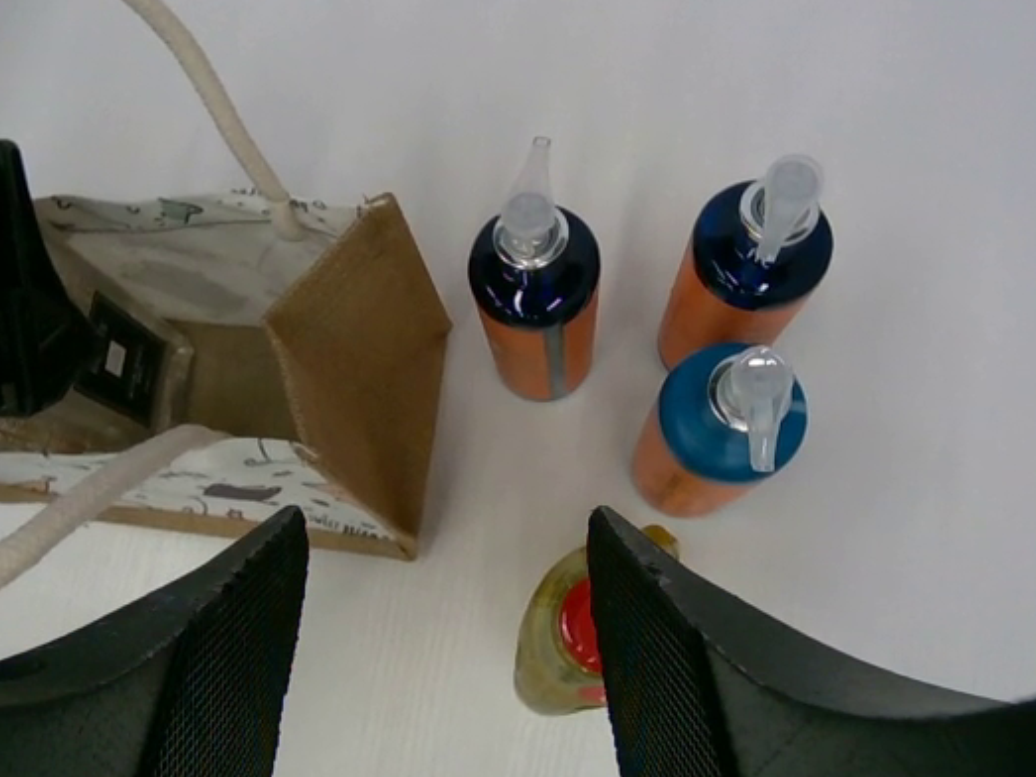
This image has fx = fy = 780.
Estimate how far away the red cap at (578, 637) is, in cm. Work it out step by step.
Physical span ~ 2.5 cm
Edge pixels: (571, 587), (584, 669)
Apparent span = sqrt((584 - 571)**2 + (669 - 587)**2) = 83 px
Distance from the camera = focal length * physical span / apparent span = 780 * 2.5 / 83 = 23.5 cm
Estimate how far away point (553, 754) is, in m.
0.399
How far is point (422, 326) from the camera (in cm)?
41.3
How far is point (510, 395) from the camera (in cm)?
44.8
